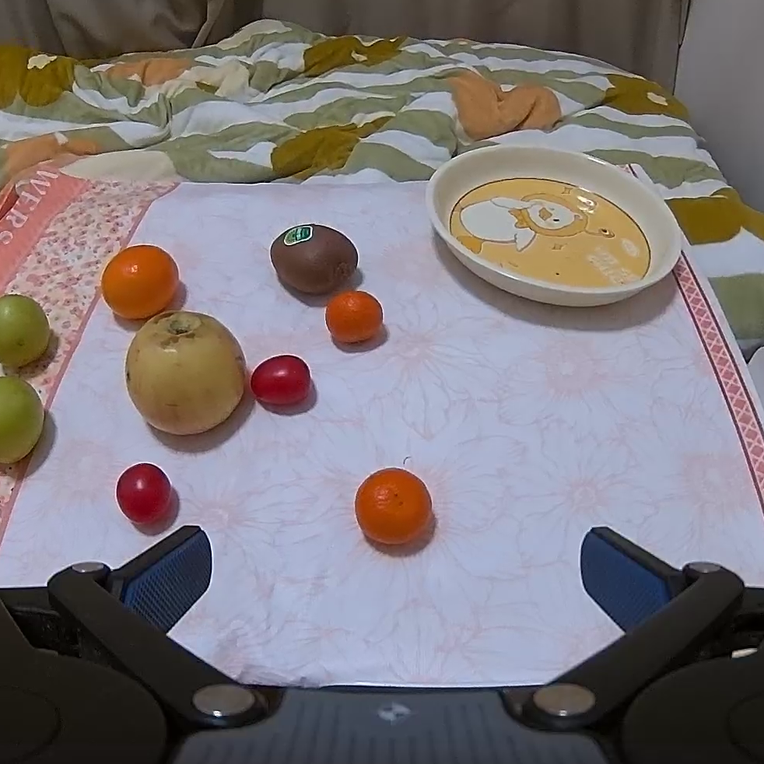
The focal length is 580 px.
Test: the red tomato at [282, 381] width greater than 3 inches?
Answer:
no
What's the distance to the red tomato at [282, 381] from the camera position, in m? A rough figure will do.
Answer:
It's roughly 0.33 meters from the lens.
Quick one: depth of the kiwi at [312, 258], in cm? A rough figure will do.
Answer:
Somewhere near 37 centimeters.
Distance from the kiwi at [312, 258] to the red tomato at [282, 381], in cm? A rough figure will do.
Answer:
The distance is about 10 centimeters.
